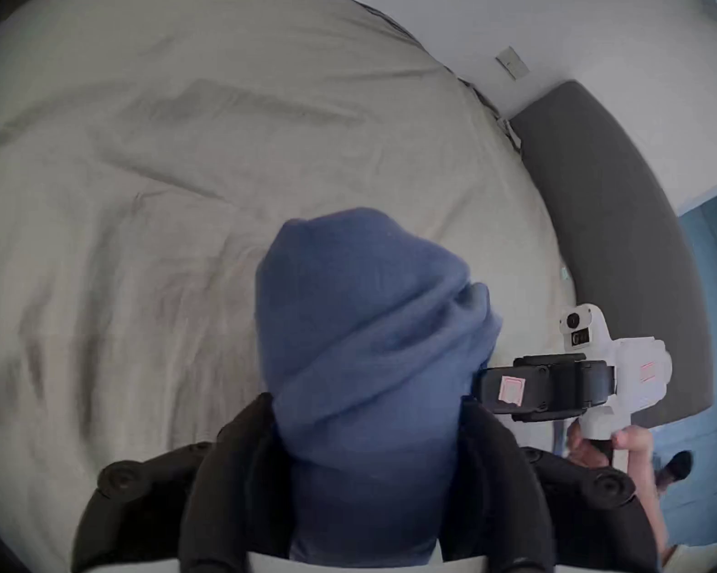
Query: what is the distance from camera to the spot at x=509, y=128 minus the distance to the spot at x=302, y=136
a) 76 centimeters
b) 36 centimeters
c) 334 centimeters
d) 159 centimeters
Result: a
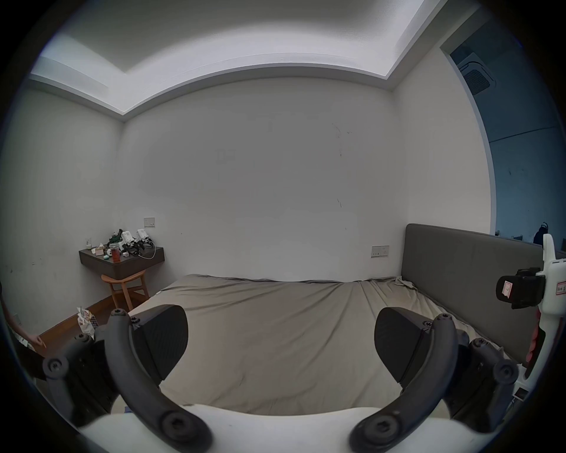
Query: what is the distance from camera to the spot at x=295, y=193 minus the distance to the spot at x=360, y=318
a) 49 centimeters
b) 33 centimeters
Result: a
